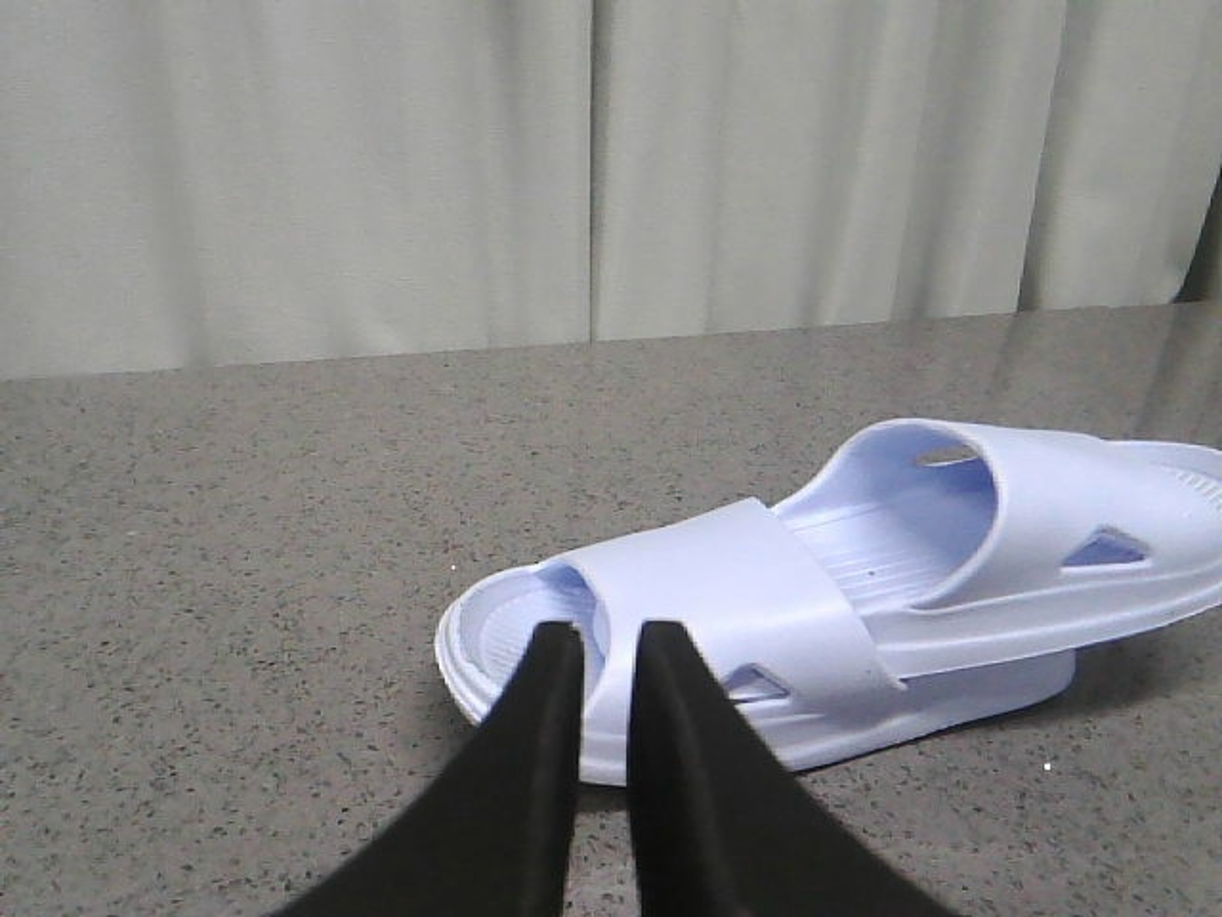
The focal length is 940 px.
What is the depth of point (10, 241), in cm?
49.9
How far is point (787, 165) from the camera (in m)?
0.673
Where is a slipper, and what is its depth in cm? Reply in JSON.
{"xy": [923, 591], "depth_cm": 29.1}
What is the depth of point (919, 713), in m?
0.311
